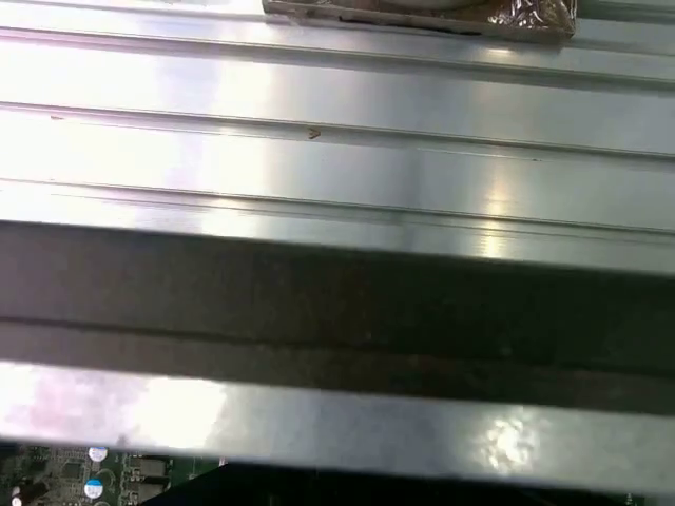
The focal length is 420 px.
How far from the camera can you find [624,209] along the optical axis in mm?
214

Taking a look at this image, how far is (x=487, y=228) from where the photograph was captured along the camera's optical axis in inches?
8.45

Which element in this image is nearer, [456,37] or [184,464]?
[184,464]

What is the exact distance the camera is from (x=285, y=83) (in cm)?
21.7

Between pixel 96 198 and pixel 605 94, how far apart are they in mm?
270

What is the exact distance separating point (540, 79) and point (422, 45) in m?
0.064

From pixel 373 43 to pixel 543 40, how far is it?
0.087 meters

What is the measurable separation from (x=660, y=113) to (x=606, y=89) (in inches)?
1.18

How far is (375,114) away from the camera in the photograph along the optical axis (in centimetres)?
21.6

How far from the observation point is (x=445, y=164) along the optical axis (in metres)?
0.216

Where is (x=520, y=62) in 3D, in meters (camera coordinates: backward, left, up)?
(-0.217, -0.097, 0.102)

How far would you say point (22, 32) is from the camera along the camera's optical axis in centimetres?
21.7

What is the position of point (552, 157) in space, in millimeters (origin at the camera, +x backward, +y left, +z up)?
(-215, -112, 52)

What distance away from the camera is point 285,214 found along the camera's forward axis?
0.216 m

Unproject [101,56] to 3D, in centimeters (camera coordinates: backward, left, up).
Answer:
(-21.7, 12.2, 10.6)

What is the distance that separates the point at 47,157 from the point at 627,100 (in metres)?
0.302

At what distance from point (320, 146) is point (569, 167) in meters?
0.129

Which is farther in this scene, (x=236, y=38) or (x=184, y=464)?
(x=236, y=38)

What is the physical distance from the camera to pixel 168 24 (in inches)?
8.59

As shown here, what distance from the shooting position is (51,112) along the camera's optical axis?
215 millimetres
